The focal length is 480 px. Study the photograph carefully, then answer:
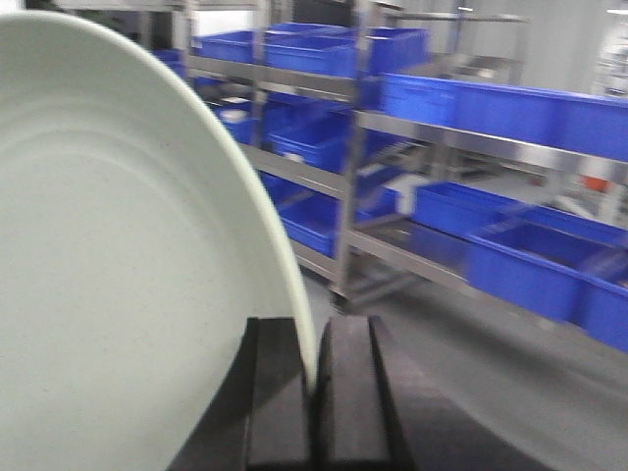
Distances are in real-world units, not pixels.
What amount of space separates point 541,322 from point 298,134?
139.5 cm

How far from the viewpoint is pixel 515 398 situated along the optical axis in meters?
1.705

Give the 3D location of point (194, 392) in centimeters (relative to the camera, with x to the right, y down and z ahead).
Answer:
(-3.3, 4.9, 13.8)

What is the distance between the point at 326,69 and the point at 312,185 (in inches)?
20.54

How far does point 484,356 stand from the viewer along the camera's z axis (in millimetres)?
1922

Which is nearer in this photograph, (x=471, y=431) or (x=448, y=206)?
(x=471, y=431)

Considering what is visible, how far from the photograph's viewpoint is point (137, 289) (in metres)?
0.149

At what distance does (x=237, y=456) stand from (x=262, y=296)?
5.6cm

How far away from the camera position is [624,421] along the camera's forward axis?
64.40 inches

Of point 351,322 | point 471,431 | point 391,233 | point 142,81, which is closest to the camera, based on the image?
point 471,431

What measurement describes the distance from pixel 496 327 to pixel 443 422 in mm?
2234

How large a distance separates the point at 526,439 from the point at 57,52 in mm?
1744

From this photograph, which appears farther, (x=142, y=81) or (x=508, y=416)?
(x=508, y=416)

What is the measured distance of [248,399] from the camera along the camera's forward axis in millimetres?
85

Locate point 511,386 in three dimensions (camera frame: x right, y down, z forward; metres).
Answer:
(0.717, 0.603, 1.765)

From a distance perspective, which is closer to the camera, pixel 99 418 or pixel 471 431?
pixel 471 431

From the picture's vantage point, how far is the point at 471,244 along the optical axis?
165.7 cm

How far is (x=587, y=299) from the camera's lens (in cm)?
142.6

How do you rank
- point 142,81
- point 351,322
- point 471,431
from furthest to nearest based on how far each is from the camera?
point 142,81
point 351,322
point 471,431

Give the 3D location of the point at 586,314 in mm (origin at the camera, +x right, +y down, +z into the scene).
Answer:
(800, 279, 1433)

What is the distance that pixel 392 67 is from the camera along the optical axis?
209.9 centimetres

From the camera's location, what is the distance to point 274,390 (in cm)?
8.7

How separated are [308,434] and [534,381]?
199.1cm
